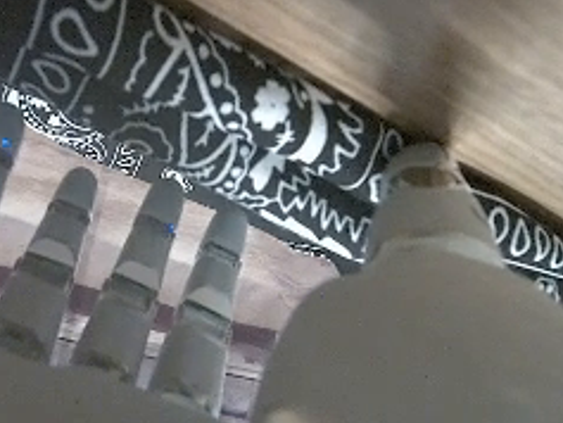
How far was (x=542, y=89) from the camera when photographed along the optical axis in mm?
105

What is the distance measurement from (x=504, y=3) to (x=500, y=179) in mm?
82

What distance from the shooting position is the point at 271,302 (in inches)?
31.24

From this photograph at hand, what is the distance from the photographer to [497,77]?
0.104 meters

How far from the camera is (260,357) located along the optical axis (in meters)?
0.777

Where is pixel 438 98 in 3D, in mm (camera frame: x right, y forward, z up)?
(29, 120, 20)

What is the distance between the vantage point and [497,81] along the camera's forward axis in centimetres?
10.6

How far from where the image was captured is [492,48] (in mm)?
96

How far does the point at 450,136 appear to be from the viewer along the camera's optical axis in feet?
0.442

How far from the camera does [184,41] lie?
99 mm

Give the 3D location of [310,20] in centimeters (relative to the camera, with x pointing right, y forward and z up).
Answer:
(0.4, 10.0, 3.1)

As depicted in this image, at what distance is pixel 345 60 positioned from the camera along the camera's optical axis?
0.373ft

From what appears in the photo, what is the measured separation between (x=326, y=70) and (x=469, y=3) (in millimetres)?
34

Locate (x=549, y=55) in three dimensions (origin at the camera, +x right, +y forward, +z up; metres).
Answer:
(0.037, 0.094, 0.021)
